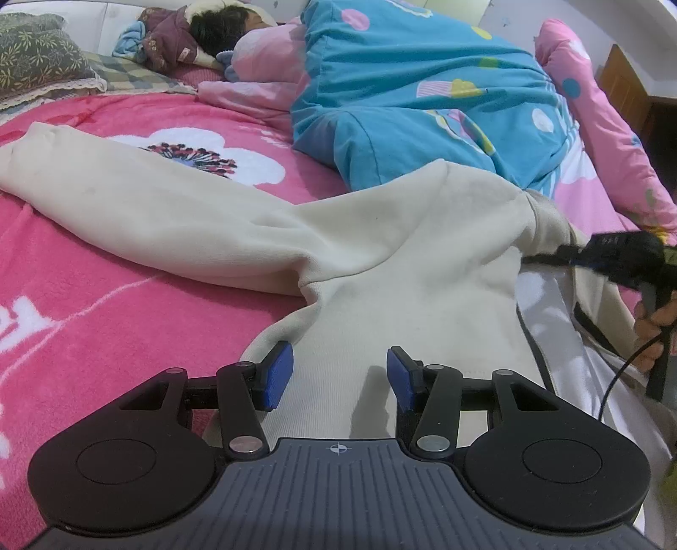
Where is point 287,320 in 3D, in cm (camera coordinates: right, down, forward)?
(-2.6, 2.1, 15.9)

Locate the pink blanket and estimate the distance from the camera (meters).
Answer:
[84,296], 0.130 meters

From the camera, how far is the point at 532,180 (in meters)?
0.413

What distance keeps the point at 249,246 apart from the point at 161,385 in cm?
10.1

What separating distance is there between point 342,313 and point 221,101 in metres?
0.553

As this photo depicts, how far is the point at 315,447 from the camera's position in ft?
0.204

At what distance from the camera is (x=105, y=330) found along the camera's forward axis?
12.3 cm

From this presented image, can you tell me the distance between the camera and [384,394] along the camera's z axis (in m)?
0.151

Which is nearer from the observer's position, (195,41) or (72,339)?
(72,339)

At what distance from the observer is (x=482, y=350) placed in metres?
0.207

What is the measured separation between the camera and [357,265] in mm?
194

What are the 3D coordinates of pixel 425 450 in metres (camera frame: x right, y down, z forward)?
(0.019, 0.037, 0.061)

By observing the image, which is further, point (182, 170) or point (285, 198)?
point (285, 198)

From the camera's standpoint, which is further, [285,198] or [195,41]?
[195,41]

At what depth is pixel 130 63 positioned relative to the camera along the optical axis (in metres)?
0.534

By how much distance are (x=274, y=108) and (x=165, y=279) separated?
0.476 metres

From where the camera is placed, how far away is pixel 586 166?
19.38 inches

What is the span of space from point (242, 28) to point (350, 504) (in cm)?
100.1
